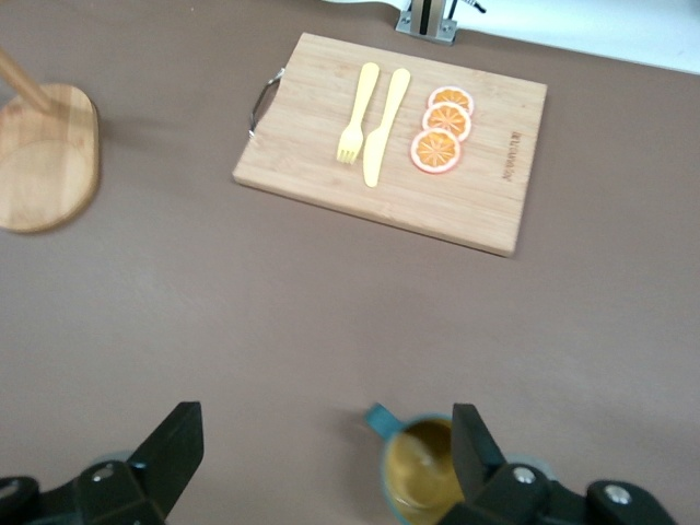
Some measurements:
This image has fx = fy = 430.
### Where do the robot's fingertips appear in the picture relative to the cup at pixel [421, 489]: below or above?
above

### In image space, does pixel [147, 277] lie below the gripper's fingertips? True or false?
false

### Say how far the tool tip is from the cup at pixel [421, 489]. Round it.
around 9 inches

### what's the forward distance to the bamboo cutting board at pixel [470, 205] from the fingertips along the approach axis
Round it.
around 12 inches

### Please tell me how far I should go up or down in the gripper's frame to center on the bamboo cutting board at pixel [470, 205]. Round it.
up by 4 inches

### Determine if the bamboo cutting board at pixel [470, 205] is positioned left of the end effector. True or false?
false

